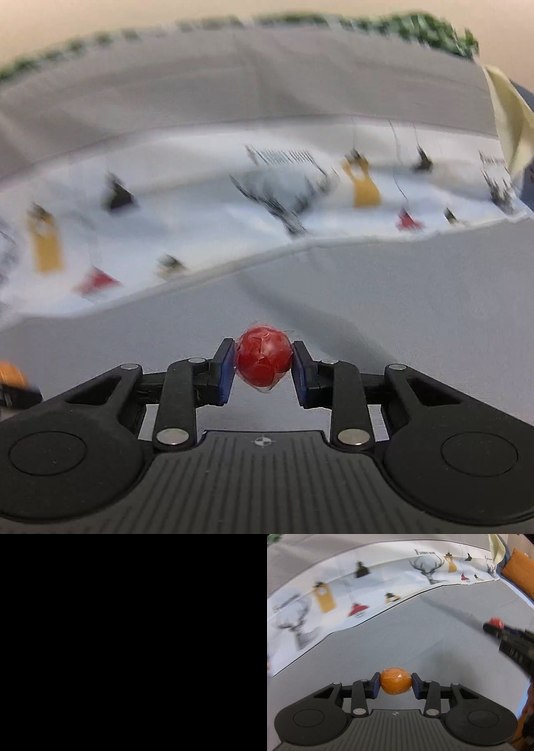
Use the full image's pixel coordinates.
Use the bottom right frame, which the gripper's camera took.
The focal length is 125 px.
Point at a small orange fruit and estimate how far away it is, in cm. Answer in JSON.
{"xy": [395, 681], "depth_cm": 12.3}
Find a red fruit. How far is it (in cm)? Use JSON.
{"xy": [495, 621], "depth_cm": 16.5}
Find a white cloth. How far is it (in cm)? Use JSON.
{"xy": [383, 589], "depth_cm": 45.1}
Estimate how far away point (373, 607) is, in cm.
42.6
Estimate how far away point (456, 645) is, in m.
0.309
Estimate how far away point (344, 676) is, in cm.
28.2
